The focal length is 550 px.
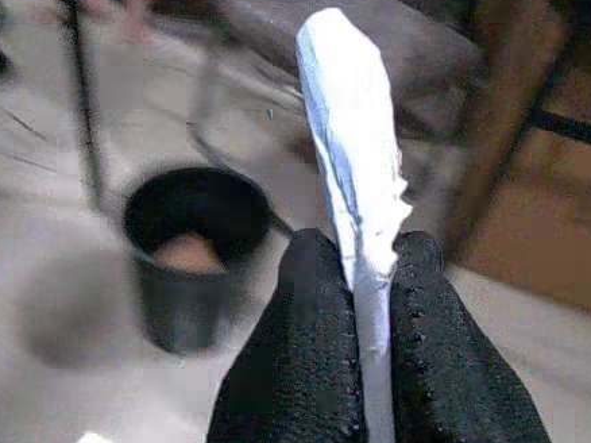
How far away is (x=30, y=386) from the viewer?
866mm

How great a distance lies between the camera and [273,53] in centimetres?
97.6

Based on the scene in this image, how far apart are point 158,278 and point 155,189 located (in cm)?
17.2

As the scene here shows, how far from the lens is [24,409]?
2.774 ft

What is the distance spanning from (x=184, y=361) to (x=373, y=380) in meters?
0.903

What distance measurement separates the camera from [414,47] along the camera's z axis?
98.2cm

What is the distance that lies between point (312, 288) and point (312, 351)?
12mm

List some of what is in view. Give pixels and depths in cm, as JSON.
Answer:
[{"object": "bin", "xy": [194, 250], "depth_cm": 97.8}]

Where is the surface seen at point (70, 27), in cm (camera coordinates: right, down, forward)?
(-34.3, -29.6, 85.1)

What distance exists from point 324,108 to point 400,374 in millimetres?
44

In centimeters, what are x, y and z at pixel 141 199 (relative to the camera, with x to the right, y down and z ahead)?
(-24.5, -3.5, 88.8)

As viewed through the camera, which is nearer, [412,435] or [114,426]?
[412,435]

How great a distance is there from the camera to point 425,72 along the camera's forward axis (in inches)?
37.69

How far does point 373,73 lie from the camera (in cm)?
9.2

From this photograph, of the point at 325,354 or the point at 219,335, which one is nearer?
the point at 325,354

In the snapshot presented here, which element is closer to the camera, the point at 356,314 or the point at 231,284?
the point at 356,314

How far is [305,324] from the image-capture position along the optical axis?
0.066 m

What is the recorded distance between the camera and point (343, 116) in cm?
8.7
